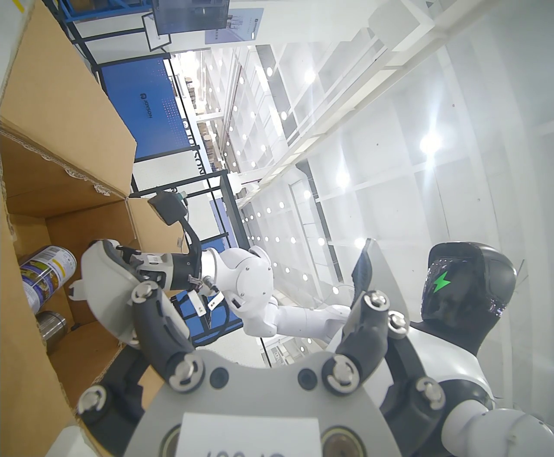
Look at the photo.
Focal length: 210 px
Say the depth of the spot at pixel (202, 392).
6.1 centimetres
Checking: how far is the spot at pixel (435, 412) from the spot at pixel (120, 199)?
47.9 centimetres
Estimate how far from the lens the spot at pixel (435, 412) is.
6.2 centimetres
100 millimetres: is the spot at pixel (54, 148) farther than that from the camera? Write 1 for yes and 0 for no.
1
